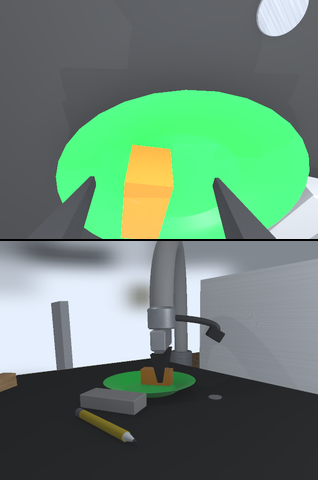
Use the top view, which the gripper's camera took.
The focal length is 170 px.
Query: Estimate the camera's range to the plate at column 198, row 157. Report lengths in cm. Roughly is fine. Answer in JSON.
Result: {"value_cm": 14}
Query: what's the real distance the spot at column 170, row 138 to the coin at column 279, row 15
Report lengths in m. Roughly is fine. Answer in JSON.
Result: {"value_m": 0.10}
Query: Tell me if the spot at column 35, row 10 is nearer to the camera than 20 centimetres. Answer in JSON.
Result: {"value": true}
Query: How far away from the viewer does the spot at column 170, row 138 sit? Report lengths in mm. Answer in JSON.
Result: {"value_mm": 131}
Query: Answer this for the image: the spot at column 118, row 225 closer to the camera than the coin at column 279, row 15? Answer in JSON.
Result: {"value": false}
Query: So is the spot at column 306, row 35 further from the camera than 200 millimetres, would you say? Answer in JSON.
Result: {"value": false}
